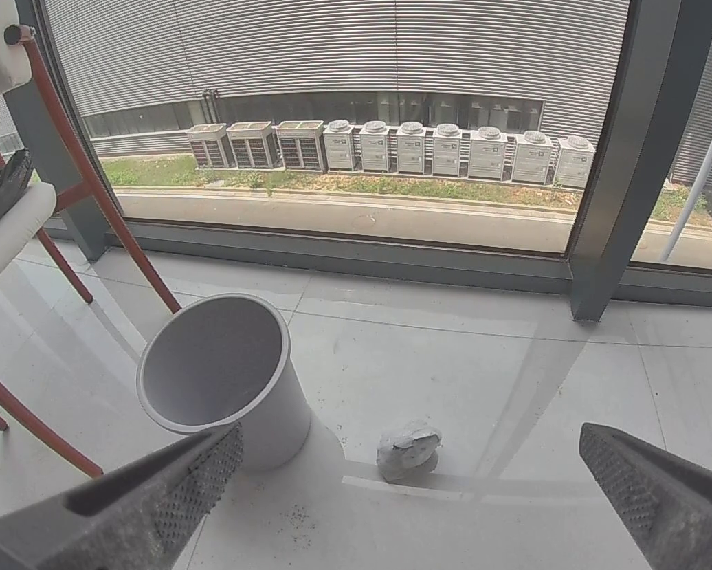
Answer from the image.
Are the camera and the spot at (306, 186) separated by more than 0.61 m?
Yes.

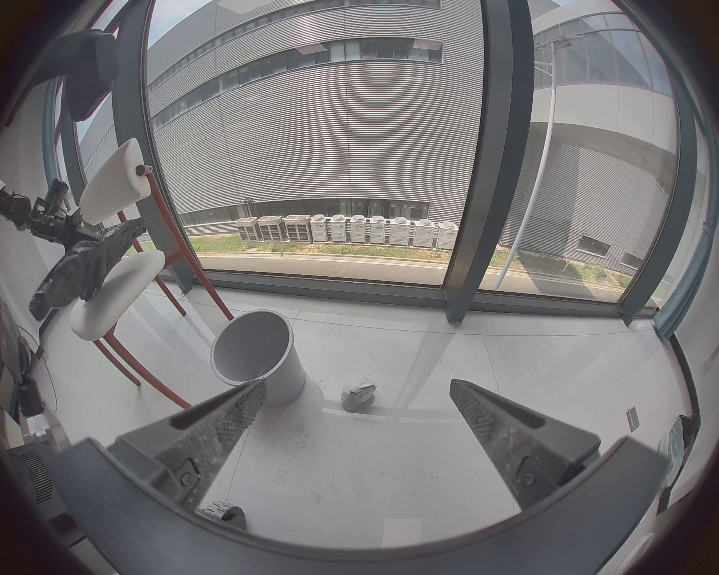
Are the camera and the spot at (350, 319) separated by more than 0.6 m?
Yes.

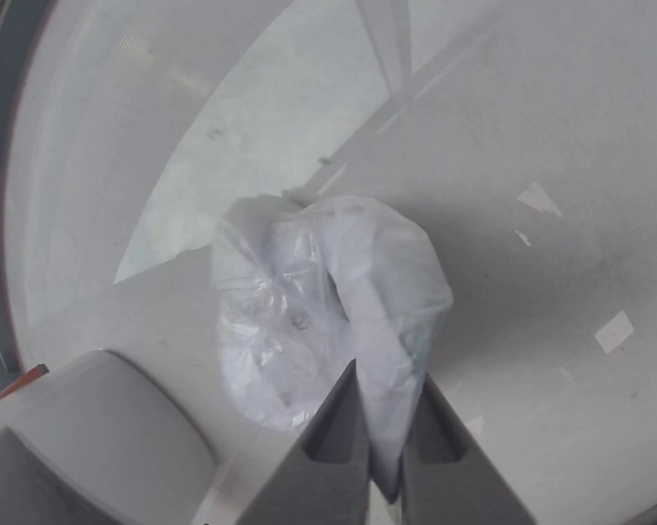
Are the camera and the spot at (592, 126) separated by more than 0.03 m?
Yes.

